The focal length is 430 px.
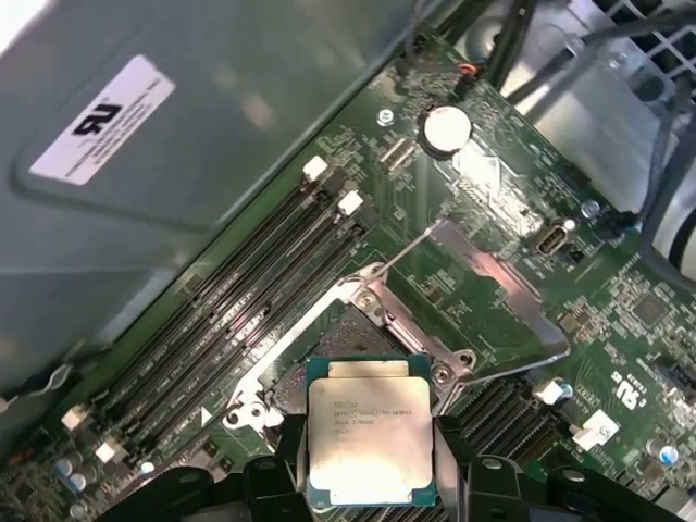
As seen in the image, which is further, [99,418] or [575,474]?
[99,418]

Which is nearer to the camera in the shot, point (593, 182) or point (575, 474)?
point (575, 474)

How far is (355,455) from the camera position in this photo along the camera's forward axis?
151 mm

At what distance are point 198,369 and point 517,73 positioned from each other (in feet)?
0.675

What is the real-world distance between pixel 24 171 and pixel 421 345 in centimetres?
15.2

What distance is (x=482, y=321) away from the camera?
0.194 m

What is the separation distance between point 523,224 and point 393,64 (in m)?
0.093

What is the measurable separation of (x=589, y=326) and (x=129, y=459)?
210 millimetres

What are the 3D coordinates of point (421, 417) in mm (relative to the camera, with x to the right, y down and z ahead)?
(27, 53, 151)

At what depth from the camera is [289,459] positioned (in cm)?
11.9

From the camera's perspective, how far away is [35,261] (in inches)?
4.05

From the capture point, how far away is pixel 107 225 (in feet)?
0.381

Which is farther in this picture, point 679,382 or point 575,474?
point 679,382

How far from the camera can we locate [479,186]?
0.194 meters

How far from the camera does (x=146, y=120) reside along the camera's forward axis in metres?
0.094

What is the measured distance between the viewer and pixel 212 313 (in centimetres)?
19.3

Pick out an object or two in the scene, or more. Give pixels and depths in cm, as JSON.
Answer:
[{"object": "cpu cover", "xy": [495, 271], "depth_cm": 19.4}]

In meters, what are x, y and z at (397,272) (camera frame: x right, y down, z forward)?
(0.023, 0.003, 0.195)
